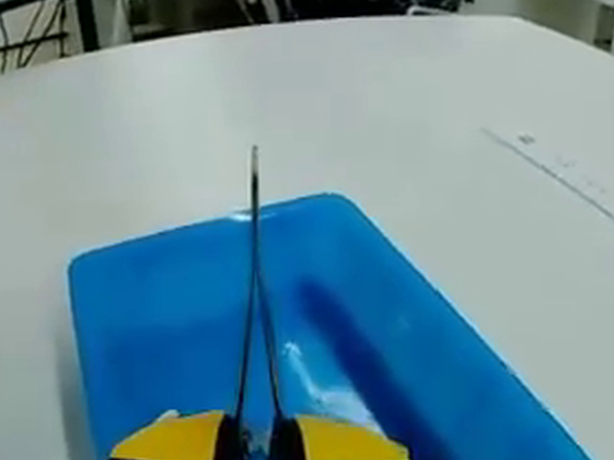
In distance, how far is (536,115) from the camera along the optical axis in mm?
437

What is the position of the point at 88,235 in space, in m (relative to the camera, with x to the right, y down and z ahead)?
(-0.131, 0.004, 0.258)

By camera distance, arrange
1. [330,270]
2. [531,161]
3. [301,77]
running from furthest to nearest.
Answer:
[301,77] > [531,161] > [330,270]

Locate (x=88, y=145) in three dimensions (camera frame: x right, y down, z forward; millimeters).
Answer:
(-181, -70, 351)

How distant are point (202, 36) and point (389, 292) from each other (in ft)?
1.965

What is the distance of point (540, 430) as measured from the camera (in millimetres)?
116

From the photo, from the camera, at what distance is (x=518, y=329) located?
0.211 meters

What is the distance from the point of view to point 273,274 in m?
0.211

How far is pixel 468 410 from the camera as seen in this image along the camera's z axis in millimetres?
144

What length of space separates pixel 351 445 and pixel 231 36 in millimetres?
662

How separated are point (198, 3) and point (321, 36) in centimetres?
226.5

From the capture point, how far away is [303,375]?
7.37 inches

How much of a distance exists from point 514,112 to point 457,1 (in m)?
1.754

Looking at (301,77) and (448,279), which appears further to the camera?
(301,77)

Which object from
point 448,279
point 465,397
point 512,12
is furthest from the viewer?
point 512,12

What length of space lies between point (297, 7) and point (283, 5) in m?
0.073

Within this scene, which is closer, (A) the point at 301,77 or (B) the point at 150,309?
(B) the point at 150,309

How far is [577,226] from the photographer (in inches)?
11.06

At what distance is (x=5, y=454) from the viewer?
0.142m

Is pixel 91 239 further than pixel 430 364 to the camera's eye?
Yes

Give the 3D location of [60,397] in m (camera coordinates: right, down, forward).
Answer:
(-0.103, 0.073, 0.169)

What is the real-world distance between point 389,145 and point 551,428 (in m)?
0.278

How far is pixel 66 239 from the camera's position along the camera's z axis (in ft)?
0.834
